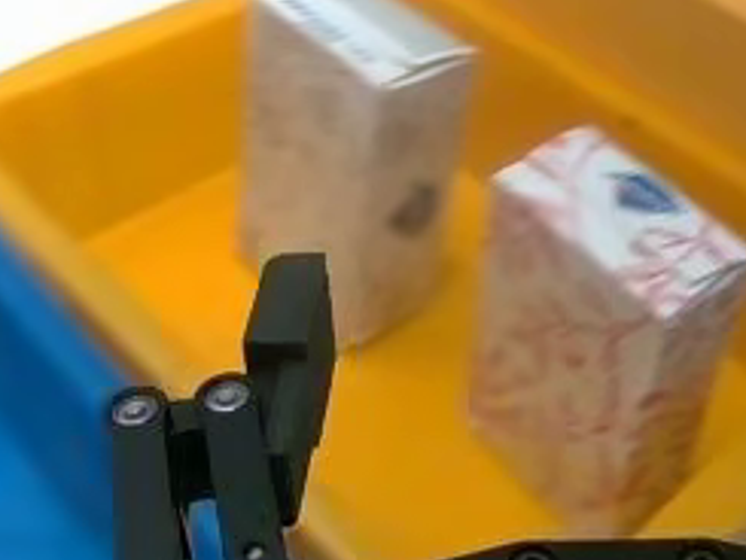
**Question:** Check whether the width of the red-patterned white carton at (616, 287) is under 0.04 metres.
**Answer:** Nope

